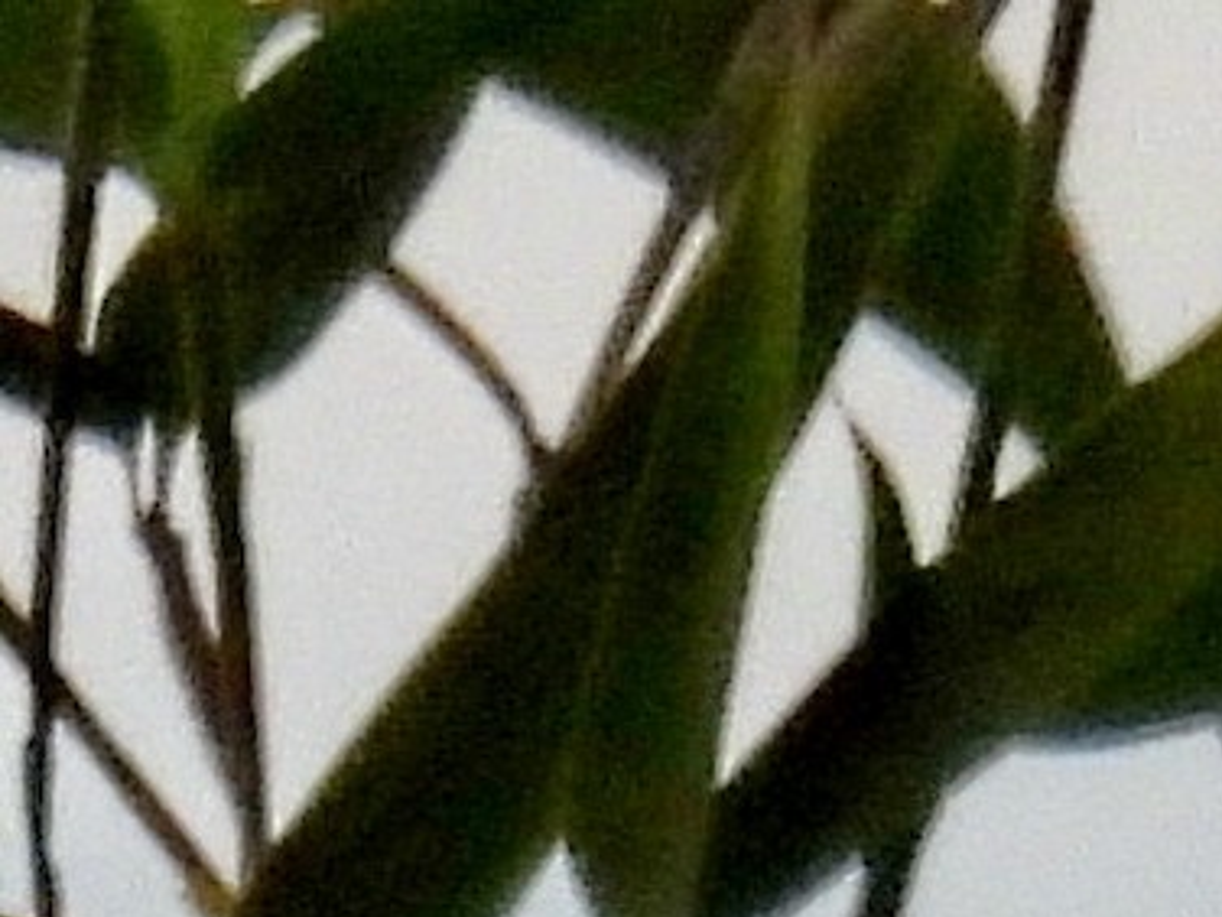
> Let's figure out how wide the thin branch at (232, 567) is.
2 mm
